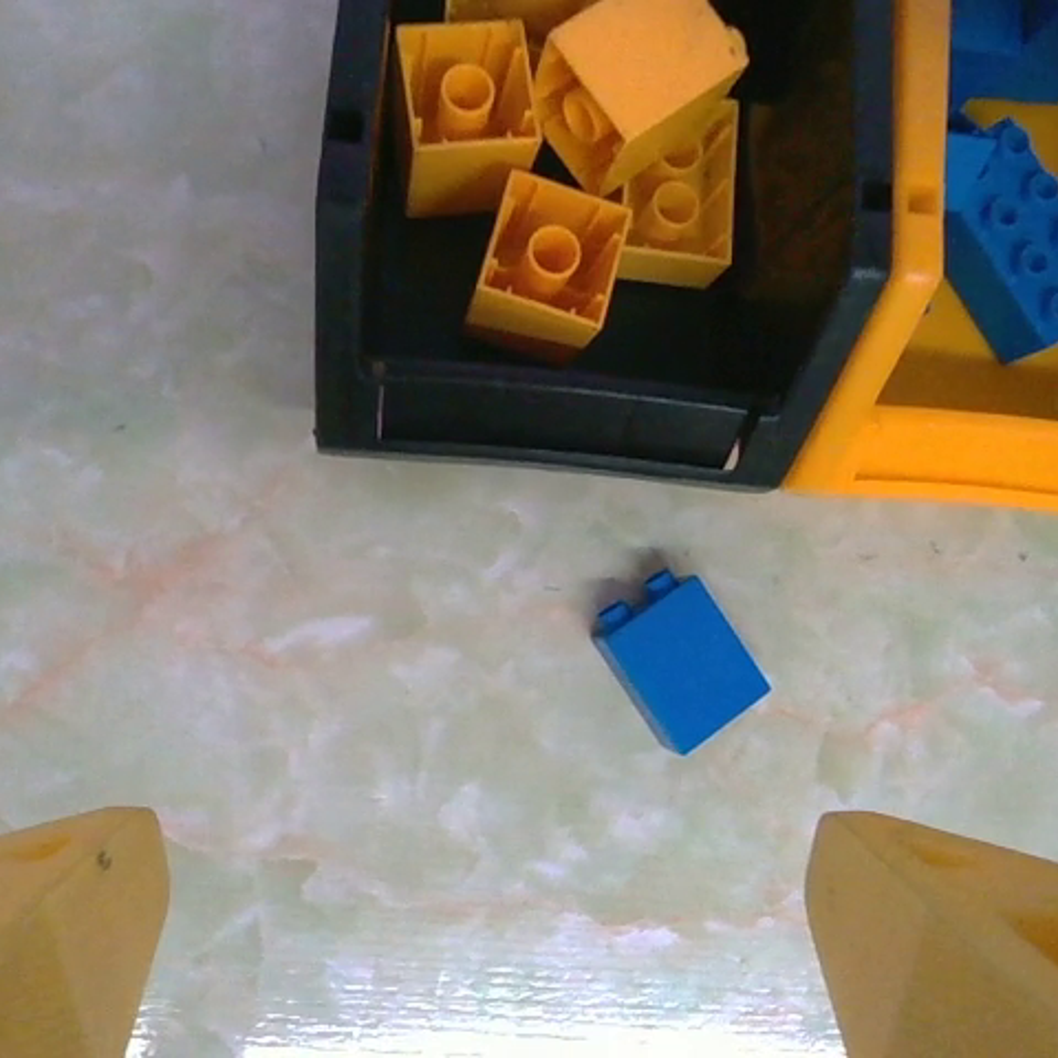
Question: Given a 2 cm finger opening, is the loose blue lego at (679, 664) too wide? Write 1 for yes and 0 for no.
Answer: 1

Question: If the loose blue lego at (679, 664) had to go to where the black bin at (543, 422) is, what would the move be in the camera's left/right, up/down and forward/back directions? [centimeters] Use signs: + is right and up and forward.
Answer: -3.9, 6.3, -2.3

